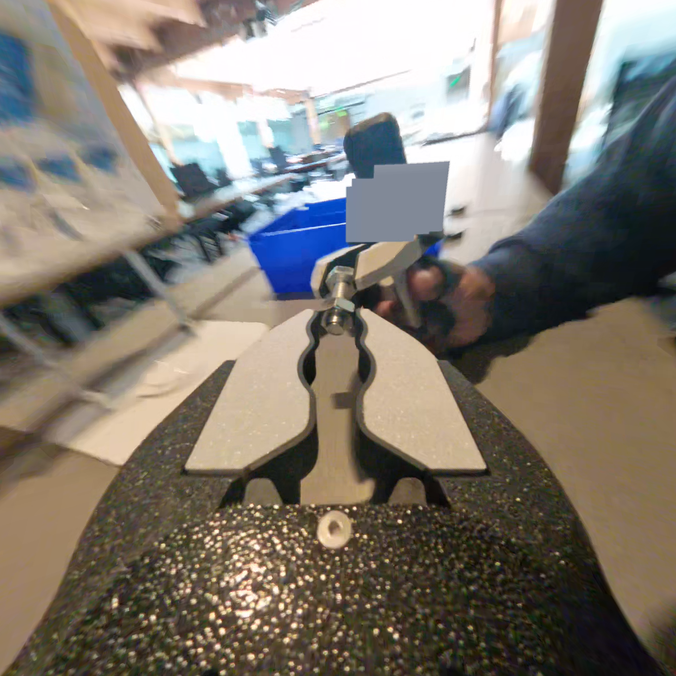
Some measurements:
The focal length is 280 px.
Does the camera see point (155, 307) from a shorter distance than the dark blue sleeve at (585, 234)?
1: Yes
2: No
2

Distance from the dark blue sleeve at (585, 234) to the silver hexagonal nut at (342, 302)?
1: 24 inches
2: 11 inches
2

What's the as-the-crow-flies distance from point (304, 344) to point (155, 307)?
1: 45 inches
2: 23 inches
2

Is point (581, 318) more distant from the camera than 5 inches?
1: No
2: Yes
2

